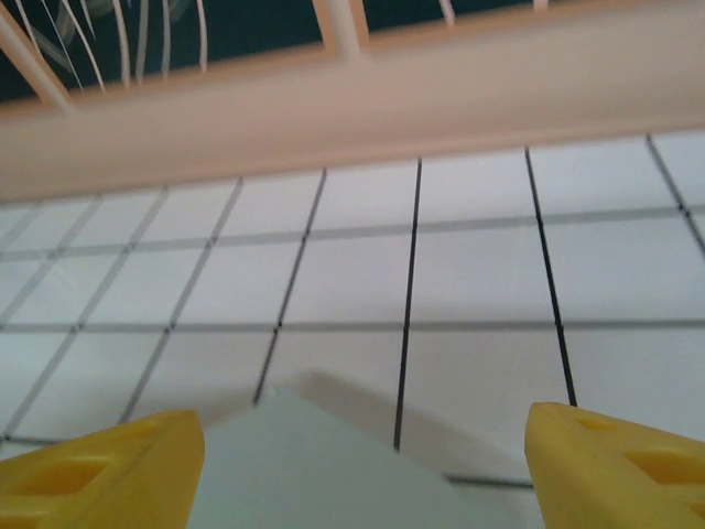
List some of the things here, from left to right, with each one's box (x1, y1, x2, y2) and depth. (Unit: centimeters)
- white cable: [112, 0, 131, 86], 43.8 cm
- white cable: [135, 0, 149, 84], 43.4 cm

